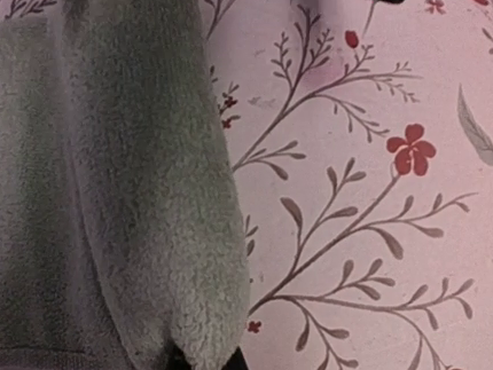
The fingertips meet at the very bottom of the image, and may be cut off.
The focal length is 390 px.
Is it a move to the right to line the TCP up with the towel at (49, 225)? Write 1 for yes and 0 for no.
0
In camera terms, does the TCP go up or down to point at the towel at (49, 225)?
Up, in its own frame.
Would the gripper still be short of the towel at (49, 225) after advancing 60 mm in the direction it points? Write 1 for yes and 0 for no.
0
